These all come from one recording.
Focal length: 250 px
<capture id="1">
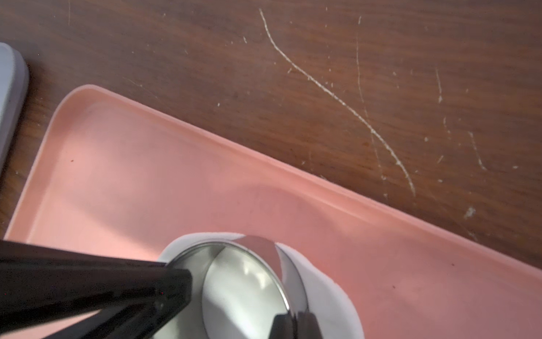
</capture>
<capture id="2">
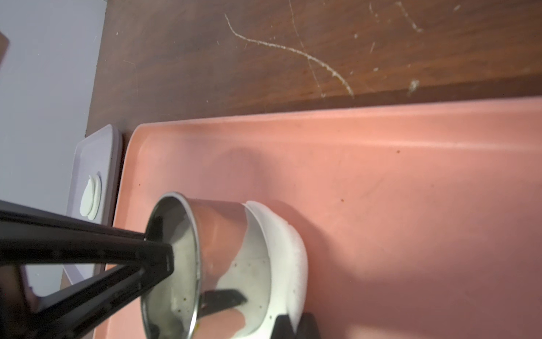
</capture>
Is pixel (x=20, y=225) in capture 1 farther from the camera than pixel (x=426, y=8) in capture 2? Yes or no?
yes
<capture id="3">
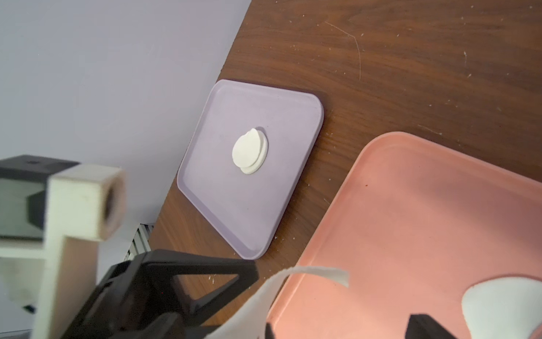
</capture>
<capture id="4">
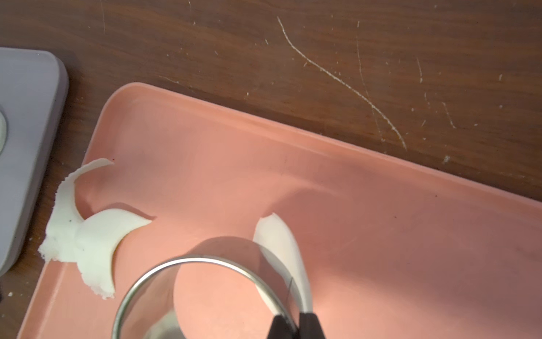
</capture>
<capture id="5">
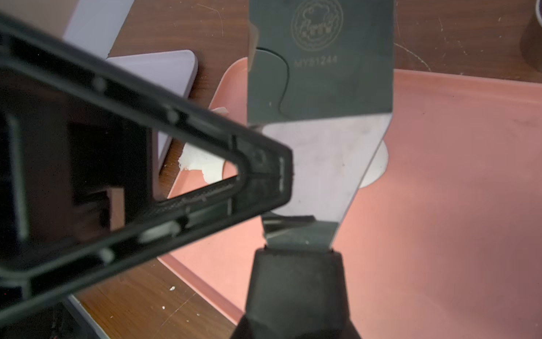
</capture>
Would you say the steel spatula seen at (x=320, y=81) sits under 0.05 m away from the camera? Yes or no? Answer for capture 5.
no
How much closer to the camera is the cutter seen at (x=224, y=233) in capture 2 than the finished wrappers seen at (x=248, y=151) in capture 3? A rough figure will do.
0.29 m
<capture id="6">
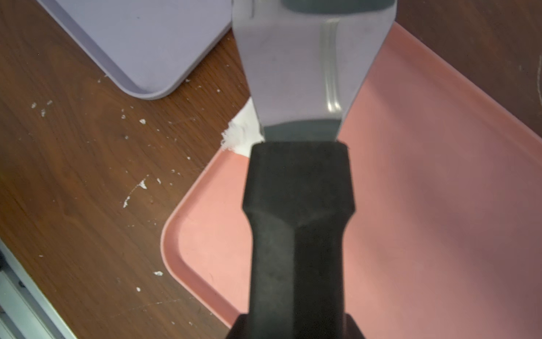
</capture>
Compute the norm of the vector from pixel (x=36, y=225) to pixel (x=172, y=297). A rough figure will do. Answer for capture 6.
0.15 m
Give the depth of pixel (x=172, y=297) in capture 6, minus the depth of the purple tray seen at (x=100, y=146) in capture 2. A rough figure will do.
-0.21 m
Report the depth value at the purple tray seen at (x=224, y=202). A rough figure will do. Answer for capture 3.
0.41 m
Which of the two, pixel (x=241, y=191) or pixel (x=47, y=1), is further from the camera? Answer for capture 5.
pixel (x=47, y=1)
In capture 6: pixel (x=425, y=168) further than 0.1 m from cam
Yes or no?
yes
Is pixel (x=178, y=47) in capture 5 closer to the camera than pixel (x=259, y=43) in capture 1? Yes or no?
no
